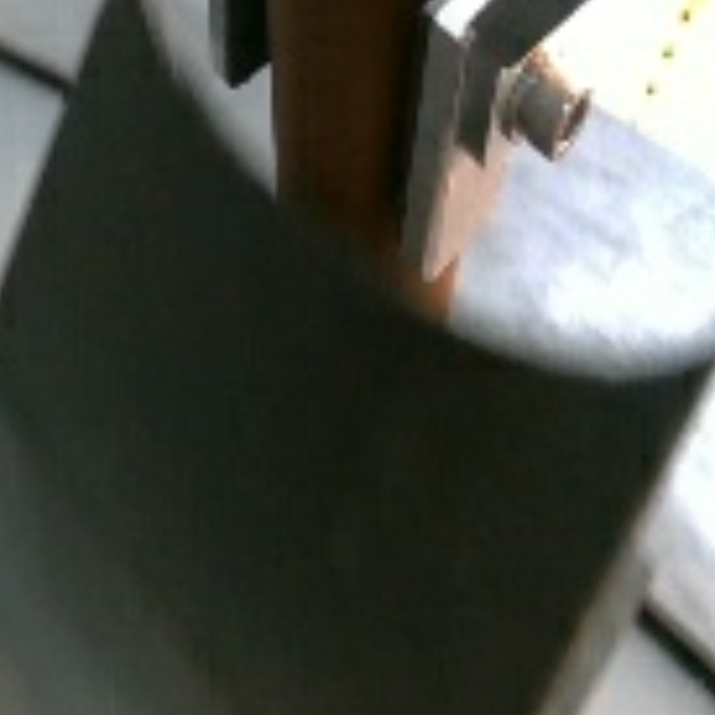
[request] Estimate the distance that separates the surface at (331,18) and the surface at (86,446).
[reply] 7.7 cm.
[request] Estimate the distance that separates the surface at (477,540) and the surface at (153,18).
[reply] 9.3 cm.
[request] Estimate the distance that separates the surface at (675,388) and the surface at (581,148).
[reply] 36.4 cm.
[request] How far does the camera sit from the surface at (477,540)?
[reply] 11.8 cm.
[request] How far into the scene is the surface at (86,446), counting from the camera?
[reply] 15.1 cm.
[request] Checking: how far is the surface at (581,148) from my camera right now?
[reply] 45.2 cm.
